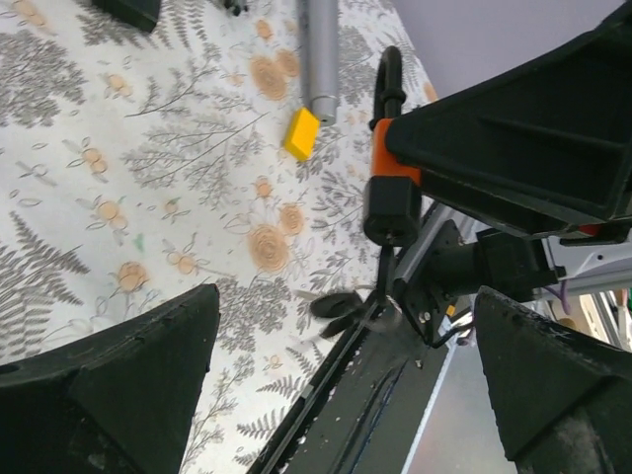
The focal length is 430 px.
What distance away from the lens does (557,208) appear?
13.7cm

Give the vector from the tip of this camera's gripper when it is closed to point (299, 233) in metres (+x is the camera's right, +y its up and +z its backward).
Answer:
(-0.024, 0.023, -0.244)

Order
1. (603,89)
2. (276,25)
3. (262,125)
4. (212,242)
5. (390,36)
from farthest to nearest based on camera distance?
(390,36)
(276,25)
(262,125)
(212,242)
(603,89)

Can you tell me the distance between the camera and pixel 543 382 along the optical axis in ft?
0.299

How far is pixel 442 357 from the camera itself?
50.9 cm

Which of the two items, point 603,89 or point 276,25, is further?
point 276,25

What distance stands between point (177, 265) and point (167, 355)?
0.199 meters

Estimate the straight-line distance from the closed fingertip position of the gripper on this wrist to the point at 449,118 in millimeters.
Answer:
74

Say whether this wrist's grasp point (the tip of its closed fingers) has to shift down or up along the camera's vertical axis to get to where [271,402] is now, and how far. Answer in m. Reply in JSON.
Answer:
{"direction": "down", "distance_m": 0.106}

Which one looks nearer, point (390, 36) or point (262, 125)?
point (262, 125)

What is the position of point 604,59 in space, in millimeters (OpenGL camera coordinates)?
(98, 61, -137)

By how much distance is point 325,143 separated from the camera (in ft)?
1.490

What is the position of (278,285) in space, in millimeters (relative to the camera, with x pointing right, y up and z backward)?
(-30, -41, -360)

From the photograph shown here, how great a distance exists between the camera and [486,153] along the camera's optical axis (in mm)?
146

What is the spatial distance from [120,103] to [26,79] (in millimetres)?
54

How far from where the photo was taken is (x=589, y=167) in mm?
136

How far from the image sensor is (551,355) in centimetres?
8.8

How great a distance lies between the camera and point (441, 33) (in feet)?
2.248

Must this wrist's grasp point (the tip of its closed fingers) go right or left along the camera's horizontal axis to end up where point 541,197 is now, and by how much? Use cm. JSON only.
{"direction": "right", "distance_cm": 6.6}

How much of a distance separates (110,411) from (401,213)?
10.5 cm

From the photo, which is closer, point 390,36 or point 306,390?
point 306,390

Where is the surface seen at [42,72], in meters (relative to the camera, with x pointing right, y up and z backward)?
(-0.166, 0.101, -0.272)

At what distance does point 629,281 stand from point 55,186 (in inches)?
28.87

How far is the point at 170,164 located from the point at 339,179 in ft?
0.622

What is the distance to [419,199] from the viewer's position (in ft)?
0.519

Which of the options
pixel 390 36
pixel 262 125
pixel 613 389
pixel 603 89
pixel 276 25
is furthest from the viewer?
pixel 390 36

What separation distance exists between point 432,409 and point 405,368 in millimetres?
65
